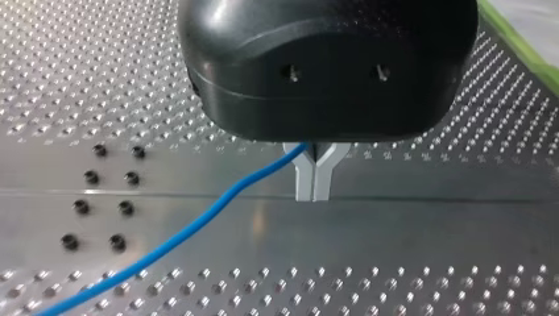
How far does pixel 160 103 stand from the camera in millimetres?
394

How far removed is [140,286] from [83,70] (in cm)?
26.1

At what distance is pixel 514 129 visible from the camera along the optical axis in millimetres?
452

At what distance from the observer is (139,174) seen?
0.32 metres

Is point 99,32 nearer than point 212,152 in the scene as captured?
No

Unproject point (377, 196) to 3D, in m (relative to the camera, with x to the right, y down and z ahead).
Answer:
(0.080, 0.023, 0.344)

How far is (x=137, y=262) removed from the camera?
252 millimetres

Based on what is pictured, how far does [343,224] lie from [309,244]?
0.04 metres

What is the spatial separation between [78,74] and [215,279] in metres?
0.27

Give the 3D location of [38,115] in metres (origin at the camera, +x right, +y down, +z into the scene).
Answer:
(-0.216, -0.049, 0.354)

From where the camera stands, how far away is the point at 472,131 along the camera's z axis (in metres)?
0.44

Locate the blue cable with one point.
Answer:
(198, 228)

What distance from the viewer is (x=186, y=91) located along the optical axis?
411mm

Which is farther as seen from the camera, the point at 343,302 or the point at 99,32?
the point at 99,32

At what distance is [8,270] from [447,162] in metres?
0.37

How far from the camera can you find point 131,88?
40.1 centimetres

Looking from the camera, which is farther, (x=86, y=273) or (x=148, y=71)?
(x=148, y=71)

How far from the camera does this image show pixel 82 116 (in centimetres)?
36.1
